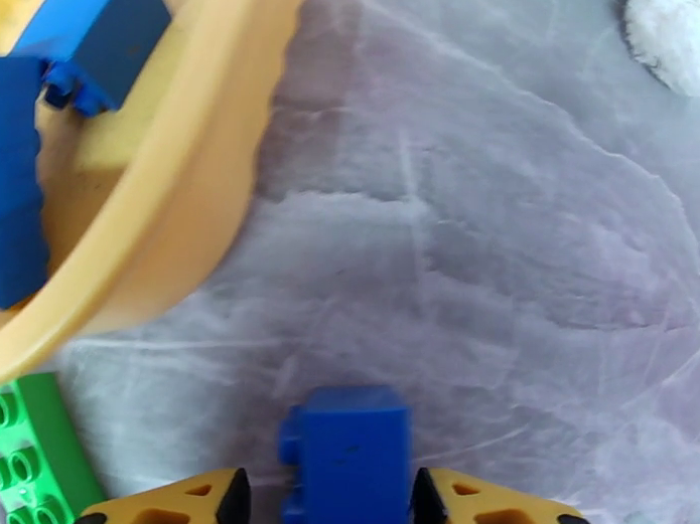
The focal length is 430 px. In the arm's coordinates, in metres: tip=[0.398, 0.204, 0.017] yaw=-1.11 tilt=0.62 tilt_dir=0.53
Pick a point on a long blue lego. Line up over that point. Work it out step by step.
Long blue lego: pixel (346, 440)
Spot straight below the gripper: (336, 487)
Gap right in the image: about 0.003 m
Gap up in the image: about 0.017 m
Image right, in the arm's axes = (cos(yaw), sin(yaw)) = (cos(-1.11), sin(-1.11)) = (0.445, -0.896)
Image up, in the arm's axes = (-sin(yaw), cos(yaw)) = (0.896, 0.445)
Move = gap right * image right + gap up * image up = 0.003 * (0.445, -0.896) + 0.017 * (0.896, 0.445) = (0.017, 0.005) m
Goal = tip + move = (0.398, 0.204) + (0.017, 0.005) = (0.415, 0.209) m
Length of the move = sqrt(0.017^2 + 0.005^2) = 0.018 m
Lined up to begin with (within 0.02 m)? 0.018 < 0.02, so yes
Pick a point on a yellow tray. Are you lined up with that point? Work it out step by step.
Yellow tray: pixel (147, 183)
Spot straight below the gripper: (336, 487)
Gap right in the image: about -0.016 m
Gap up in the image: about 0.050 m
Image right, in the arm's axes = (cos(yaw), sin(yaw)) = (cos(-1.11), sin(-1.11)) = (0.445, -0.896)
Image up, in the arm's axes = (-sin(yaw), cos(yaw)) = (0.896, 0.445)
Move = gap right * image right + gap up * image up = -0.016 * (0.445, -0.896) + 0.050 * (0.896, 0.445) = (0.038, 0.037) m
Goal = tip + move = (0.398, 0.204) + (0.038, 0.037) = (0.436, 0.241) m
Length of the move = sqrt(0.038^2 + 0.037^2) = 0.053 m
Lined up (within 0.02 m)? 0.053 >= 0.02, so no
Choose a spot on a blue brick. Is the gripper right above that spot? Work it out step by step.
Blue brick: pixel (97, 28)
Spot straight below the gripper: (336, 487)
Gap right in the image: about -0.060 m
Gap up in the image: about 0.111 m
Image right, in the arm's axes = (cos(yaw), sin(yaw)) = (cos(-1.11), sin(-1.11)) = (0.445, -0.896)
Image up, in the arm's axes = (-sin(yaw), cos(yaw)) = (0.896, 0.445)
Move = gap right * image right + gap up * image up = -0.060 * (0.445, -0.896) + 0.111 * (0.896, 0.445) = (0.073, 0.103) m
Goal = tip + move = (0.398, 0.204) + (0.073, 0.103) = (0.471, 0.307) m
Length of the move = sqrt(0.073^2 + 0.103^2) = 0.126 m
Lined up (within 0.02 m)? 0.126 >= 0.02, so no
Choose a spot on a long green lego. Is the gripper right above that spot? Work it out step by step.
Long green lego: pixel (38, 472)
Spot straight below the gripper: (336, 487)
Gap right in the image: about -0.079 m
Gap up in the image: about -0.003 m
Image right, in the arm's axes = (cos(yaw), sin(yaw)) = (cos(-1.11), sin(-1.11)) = (0.445, -0.896)
Image up, in the arm's axes = (-sin(yaw), cos(yaw)) = (0.896, 0.445)
Move = gap right * image right + gap up * image up = -0.079 * (0.445, -0.896) + (-0.003) * (0.896, 0.445) = (-0.038, 0.069) m
Goal = tip + move = (0.398, 0.204) + (-0.038, 0.069) = (0.360, 0.273) m
Length of the move = sqrt((-0.038)^2 + 0.069^2) = 0.079 m
Lined up (within 0.02 m)? 0.079 >= 0.02, so no
